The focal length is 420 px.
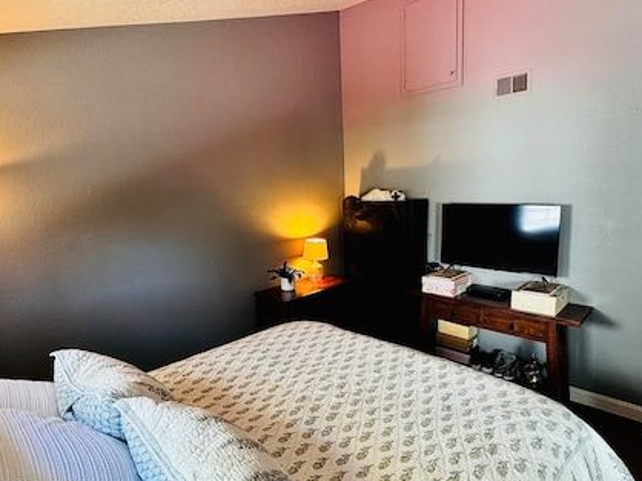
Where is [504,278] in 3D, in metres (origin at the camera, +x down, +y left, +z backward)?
(0.28, -1.36, -3.06)

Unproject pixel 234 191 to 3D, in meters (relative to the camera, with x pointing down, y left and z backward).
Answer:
(-0.37, 0.65, -3.22)

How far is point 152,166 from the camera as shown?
2787 millimetres

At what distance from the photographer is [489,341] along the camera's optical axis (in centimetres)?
320

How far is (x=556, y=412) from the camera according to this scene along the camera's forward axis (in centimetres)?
149

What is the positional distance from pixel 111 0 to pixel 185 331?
2041 mm

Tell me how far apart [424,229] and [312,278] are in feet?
3.46

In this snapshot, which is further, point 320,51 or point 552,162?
point 320,51

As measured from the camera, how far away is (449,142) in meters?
3.22

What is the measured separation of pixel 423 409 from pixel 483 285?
1.85 m

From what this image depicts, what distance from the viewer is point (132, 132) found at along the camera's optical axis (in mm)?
2697

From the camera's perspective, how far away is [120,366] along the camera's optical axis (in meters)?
1.50

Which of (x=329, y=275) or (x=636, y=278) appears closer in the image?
(x=636, y=278)

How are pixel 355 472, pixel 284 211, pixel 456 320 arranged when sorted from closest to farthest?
pixel 355 472 < pixel 456 320 < pixel 284 211

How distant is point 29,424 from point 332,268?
299 centimetres

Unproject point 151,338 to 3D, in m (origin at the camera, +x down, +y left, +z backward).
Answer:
(0.66, 1.13, -2.85)

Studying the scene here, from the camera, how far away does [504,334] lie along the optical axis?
2.85 meters

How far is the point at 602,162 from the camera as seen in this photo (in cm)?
250

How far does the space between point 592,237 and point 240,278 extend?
246cm

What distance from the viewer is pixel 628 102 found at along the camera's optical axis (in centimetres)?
237

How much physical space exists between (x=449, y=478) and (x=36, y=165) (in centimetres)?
252

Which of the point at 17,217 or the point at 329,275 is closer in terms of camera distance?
the point at 17,217

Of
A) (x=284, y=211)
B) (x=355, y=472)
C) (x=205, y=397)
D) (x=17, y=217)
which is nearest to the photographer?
(x=355, y=472)
